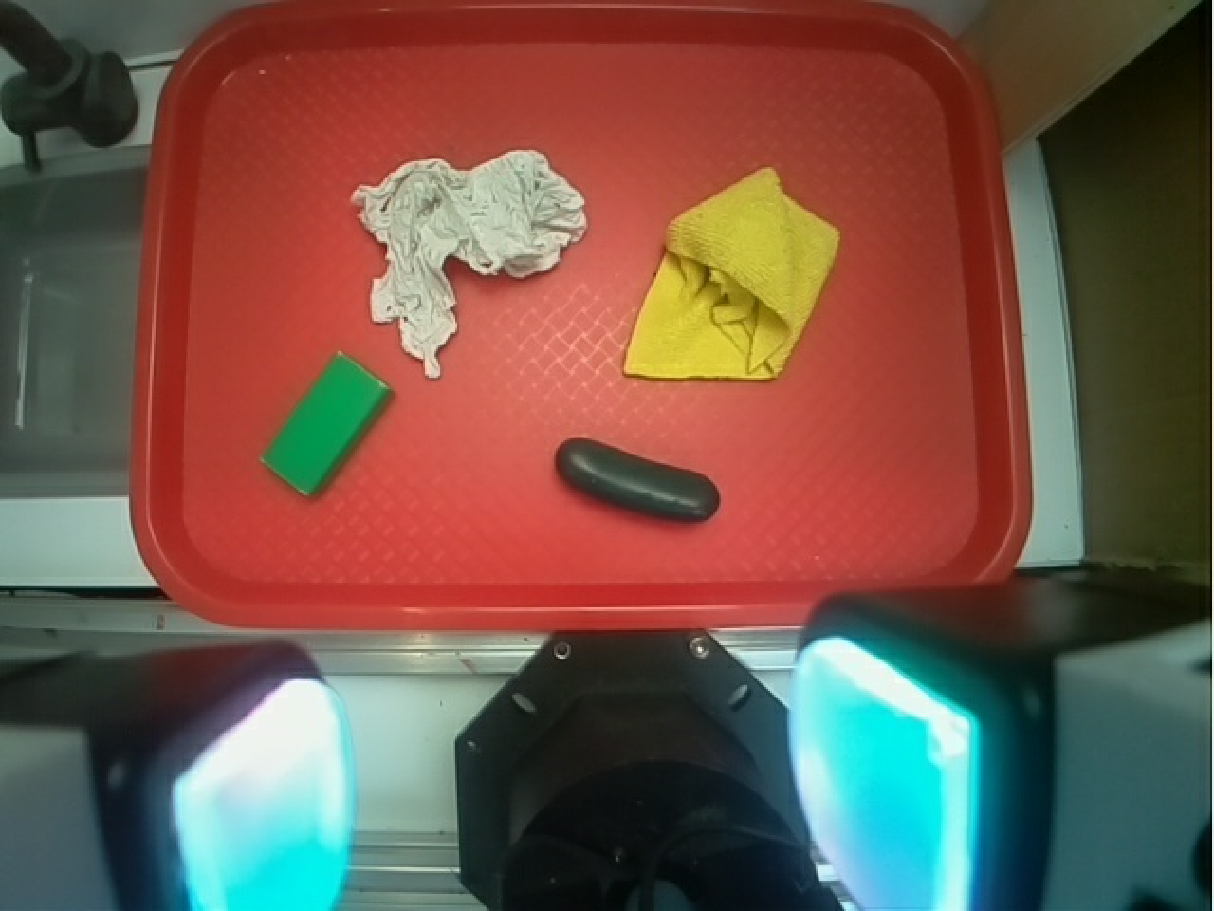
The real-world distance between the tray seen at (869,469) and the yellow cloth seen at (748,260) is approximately 115 mm.
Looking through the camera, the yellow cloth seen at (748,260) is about 257 mm away.
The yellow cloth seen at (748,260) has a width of 71 mm.
